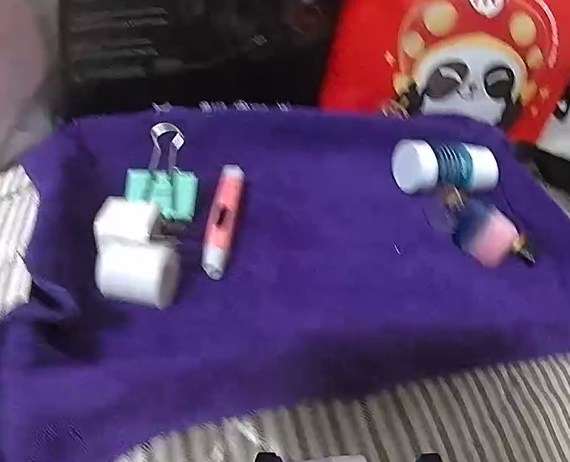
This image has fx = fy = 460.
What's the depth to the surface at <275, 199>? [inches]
11.4 inches

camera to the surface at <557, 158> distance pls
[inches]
15.7 inches

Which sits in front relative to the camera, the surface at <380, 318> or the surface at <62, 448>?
The surface at <62, 448>

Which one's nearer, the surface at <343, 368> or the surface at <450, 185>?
The surface at <343, 368>

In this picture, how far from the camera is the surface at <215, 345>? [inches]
7.8 inches

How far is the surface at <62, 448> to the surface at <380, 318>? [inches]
6.3 inches

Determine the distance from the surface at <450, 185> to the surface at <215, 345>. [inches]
8.2 inches

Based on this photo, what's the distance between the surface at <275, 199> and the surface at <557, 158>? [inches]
11.9 inches

